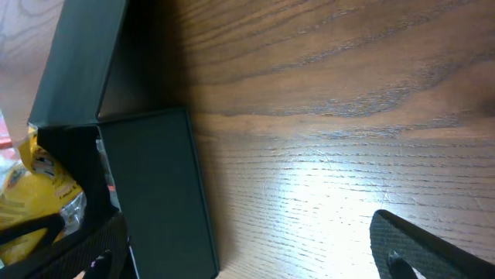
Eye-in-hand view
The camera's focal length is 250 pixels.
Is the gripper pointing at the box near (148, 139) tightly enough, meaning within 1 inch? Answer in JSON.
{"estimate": false}

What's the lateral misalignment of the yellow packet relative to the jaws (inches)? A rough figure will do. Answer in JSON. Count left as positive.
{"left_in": 8}

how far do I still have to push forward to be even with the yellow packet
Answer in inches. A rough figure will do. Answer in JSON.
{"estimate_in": 5}

